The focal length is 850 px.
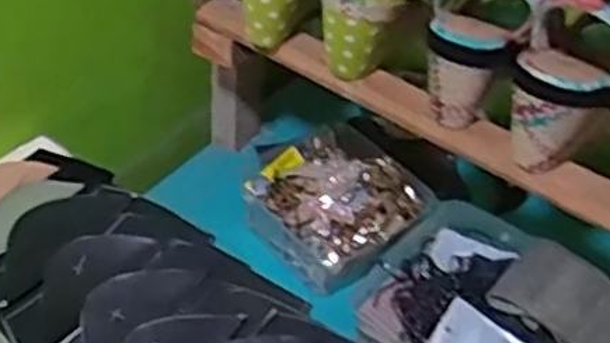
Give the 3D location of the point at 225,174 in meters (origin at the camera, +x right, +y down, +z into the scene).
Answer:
(-0.098, 0.003, 1.018)

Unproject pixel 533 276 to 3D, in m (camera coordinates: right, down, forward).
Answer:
(0.204, 0.095, 0.804)

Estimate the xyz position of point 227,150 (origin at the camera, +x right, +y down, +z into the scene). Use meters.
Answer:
(-0.097, -0.026, 1.040)

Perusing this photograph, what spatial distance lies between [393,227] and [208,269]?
24.1 cm

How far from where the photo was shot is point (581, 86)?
0.617m

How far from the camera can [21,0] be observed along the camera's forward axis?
29.17 inches

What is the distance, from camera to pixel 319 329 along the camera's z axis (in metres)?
0.666

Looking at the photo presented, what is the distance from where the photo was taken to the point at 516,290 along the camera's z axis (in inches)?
31.47

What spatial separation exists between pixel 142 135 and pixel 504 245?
0.406 metres

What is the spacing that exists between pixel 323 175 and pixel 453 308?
0.645 ft

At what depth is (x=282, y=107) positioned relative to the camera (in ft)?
3.382

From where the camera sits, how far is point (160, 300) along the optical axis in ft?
2.233

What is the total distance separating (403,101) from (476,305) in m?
0.204

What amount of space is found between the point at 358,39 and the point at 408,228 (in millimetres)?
243

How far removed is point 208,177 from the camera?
3.374ft

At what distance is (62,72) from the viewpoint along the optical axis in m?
0.814

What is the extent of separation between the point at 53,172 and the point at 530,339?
455mm

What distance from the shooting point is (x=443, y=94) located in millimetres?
686
